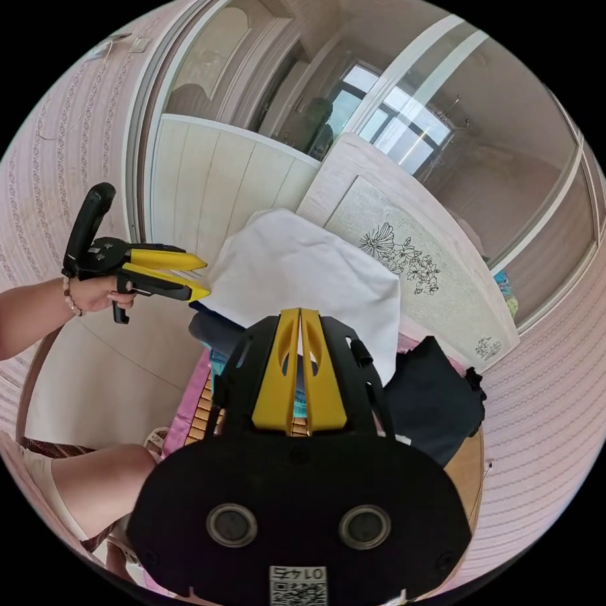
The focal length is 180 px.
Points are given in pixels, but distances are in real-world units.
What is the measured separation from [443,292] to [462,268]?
0.153 metres

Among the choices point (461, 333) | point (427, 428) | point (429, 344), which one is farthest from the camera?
point (461, 333)

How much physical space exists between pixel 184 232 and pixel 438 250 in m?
1.210

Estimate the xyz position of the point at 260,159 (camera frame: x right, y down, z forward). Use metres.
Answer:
(-0.161, -0.559, 0.592)

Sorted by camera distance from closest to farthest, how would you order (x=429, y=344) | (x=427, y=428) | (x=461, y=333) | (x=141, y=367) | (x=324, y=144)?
(x=427, y=428) → (x=429, y=344) → (x=324, y=144) → (x=141, y=367) → (x=461, y=333)

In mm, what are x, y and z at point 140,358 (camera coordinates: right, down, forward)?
(-874, 289, 741)

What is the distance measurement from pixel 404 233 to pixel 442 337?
741mm

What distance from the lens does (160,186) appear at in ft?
2.154

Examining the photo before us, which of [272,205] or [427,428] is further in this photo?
[272,205]

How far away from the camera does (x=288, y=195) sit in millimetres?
682

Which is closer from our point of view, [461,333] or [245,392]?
[245,392]

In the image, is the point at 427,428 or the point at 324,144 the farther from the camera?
the point at 324,144

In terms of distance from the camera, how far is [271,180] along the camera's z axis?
2.120 ft

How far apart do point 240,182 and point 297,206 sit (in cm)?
26.2

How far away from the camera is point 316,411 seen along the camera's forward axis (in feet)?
0.198

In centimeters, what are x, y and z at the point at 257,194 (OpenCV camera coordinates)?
(-18.7, -45.3, 68.7)

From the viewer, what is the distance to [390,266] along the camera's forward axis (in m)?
0.737

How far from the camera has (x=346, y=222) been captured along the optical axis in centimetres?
65.5

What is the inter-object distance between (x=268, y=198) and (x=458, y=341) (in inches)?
54.24

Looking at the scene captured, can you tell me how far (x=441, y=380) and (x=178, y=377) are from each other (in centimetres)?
107.7

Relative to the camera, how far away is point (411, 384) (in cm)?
32.8

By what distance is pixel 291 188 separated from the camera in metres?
0.663

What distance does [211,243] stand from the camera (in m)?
0.859
